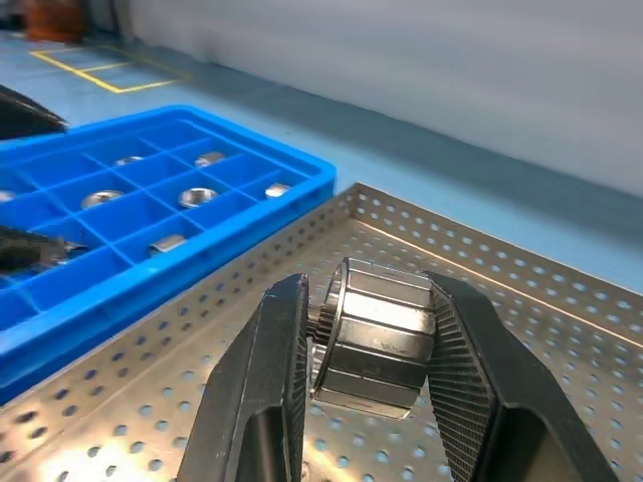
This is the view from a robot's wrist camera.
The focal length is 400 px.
what is distance of point (x=469, y=311) to the camera
(in mm) Roughly is fine. Answer in JSON.
=> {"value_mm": 75}
What's the camera's distance to point (x=533, y=308) in mm? Roughly is fine. Answer in JSON.
=> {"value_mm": 322}
Point (x=355, y=234) is how far from the camera in mm? Roughly is fine. Answer in JSON.
=> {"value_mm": 388}
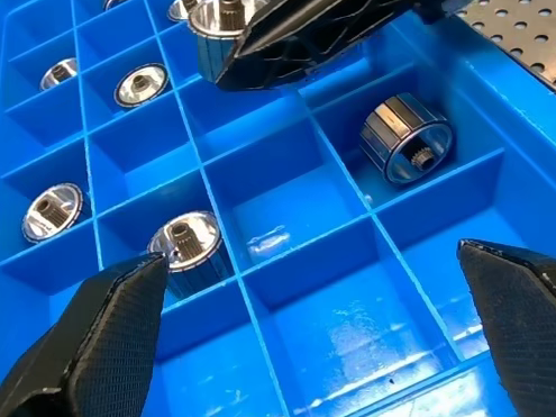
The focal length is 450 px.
what is distance of point (x=34, y=278) to the camera
(in mm) Roughly is fine. Answer in JSON.
=> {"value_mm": 193}
What's the camera's distance to point (x=102, y=29) in mm? Roughly is fine. Answer in JSON.
=> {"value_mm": 273}
Point (x=550, y=188) is how far from the camera in mm? Roughly is fine. Answer in JSON.
=> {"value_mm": 135}
